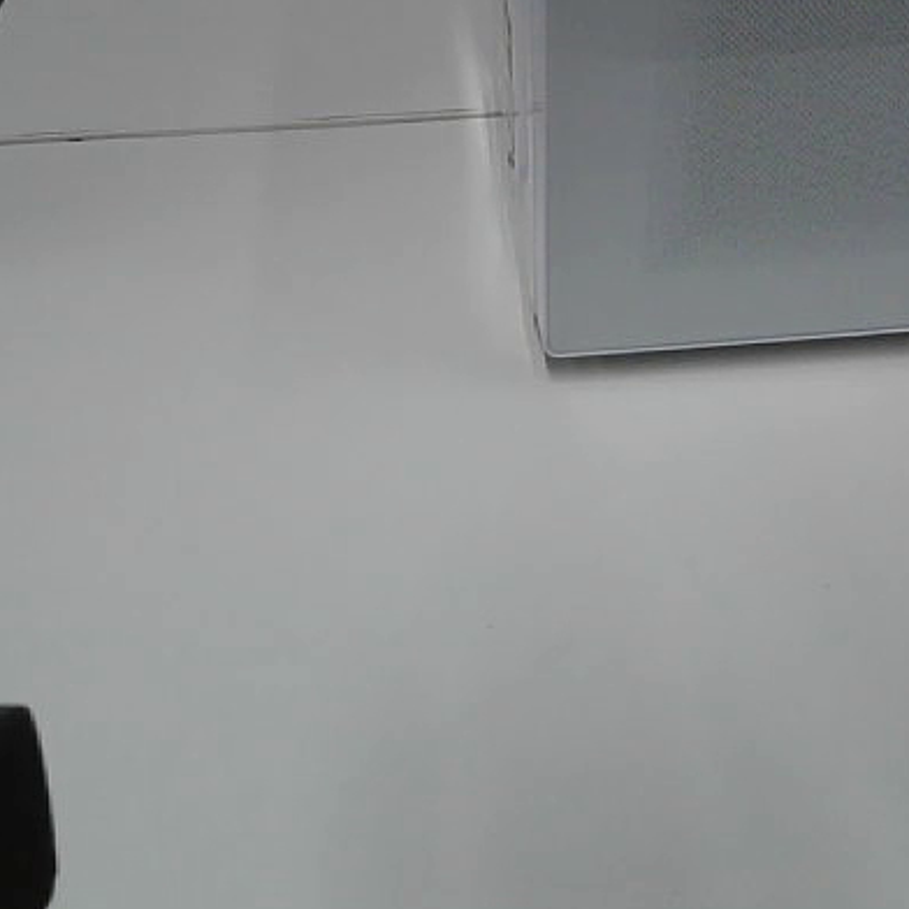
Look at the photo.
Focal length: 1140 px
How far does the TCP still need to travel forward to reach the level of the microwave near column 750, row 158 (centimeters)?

36.3cm.

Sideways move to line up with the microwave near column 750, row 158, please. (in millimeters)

Right by 99mm.

